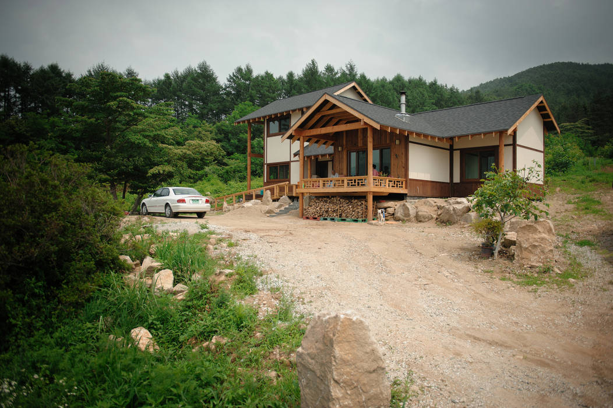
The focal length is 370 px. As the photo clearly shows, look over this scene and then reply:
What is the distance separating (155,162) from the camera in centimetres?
2019

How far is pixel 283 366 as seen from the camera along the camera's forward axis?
481 centimetres

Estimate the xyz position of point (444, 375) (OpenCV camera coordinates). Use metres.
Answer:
(1.66, 2.06, 4.50)

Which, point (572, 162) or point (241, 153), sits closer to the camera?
point (572, 162)

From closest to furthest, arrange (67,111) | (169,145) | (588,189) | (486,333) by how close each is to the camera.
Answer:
1. (486,333)
2. (588,189)
3. (169,145)
4. (67,111)

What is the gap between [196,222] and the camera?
565 inches

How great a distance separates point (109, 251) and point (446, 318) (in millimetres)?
6055

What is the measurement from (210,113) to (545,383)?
55.3 meters

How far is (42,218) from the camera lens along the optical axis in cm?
578

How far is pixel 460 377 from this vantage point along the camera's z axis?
14.6 ft

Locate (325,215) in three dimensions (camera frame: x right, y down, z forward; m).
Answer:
(0.96, 0.61, 18.97)

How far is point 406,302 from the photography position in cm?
684

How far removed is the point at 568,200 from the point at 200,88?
2054 inches

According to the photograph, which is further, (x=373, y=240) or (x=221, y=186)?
(x=221, y=186)

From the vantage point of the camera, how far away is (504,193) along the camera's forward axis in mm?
9438

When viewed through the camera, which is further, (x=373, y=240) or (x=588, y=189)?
(x=588, y=189)

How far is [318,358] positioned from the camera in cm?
356

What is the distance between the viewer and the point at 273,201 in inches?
949

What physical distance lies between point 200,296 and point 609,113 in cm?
5064

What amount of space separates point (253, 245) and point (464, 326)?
5693 mm

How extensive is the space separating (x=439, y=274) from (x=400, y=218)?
845 centimetres

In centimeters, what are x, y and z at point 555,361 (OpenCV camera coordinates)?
(319, 202, 478)

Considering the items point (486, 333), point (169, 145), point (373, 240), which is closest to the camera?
point (486, 333)
